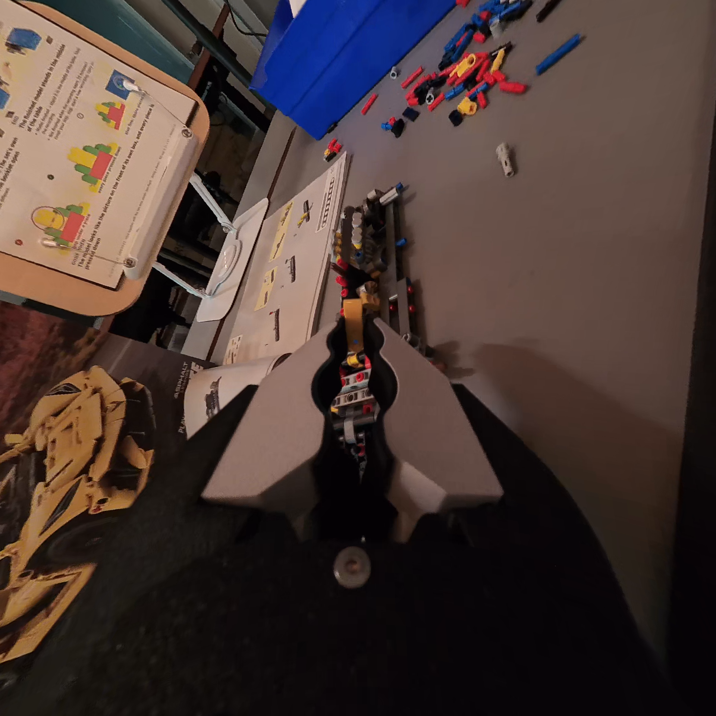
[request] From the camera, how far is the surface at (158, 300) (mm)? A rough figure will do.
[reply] 1881
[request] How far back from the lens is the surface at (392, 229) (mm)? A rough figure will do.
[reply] 239
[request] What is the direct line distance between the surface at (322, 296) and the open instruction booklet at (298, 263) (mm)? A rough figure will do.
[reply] 79
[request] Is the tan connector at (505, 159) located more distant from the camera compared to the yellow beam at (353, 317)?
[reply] yes
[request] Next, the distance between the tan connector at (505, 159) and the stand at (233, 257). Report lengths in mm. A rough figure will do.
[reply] 454
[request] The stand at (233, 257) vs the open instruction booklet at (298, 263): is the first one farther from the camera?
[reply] yes
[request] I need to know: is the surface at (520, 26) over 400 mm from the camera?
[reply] no
